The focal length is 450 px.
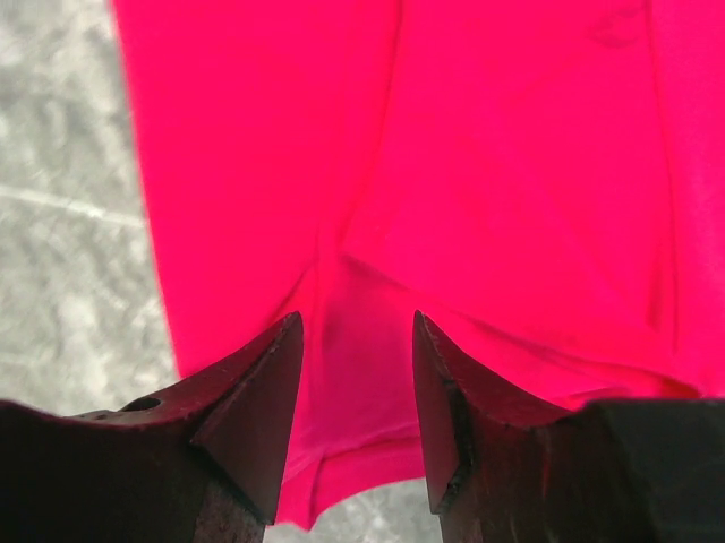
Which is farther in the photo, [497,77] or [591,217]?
[591,217]

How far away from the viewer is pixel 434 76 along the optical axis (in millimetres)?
164

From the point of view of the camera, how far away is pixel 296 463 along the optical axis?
0.702ft

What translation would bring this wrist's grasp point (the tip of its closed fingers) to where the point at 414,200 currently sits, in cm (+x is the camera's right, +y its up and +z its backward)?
(2.2, 4.6, -3.0)

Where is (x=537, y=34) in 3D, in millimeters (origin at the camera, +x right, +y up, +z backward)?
(61, 86, -162)

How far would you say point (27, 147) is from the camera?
0.165 metres

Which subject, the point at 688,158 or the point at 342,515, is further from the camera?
the point at 342,515

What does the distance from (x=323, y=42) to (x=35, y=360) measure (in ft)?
0.598

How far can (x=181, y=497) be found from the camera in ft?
0.200

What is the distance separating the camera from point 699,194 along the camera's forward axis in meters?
0.183

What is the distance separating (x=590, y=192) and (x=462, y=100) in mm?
67

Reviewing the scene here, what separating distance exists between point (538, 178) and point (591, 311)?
6.8cm

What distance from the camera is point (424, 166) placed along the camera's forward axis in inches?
6.89

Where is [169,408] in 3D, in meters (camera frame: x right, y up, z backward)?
(-0.033, -0.023, -0.072)

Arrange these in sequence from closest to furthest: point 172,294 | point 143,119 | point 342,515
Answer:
point 143,119 < point 172,294 < point 342,515

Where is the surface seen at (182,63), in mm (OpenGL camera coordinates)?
(-68, 74, -158)

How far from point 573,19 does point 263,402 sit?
0.548 feet

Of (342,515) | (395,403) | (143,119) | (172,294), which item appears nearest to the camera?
(143,119)

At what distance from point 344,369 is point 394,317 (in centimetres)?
3.3

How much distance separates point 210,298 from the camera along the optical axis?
18.8 centimetres

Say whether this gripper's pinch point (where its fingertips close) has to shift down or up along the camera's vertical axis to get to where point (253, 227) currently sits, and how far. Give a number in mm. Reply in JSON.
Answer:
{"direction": "up", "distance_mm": 35}

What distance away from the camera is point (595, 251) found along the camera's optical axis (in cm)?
19.3

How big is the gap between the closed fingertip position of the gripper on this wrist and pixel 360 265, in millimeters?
40

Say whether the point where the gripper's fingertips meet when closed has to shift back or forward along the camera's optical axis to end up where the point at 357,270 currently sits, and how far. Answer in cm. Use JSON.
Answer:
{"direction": "forward", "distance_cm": 3.8}

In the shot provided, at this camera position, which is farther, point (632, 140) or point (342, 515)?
point (342, 515)

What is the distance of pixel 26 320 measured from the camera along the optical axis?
188 millimetres

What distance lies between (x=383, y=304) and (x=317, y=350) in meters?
0.036
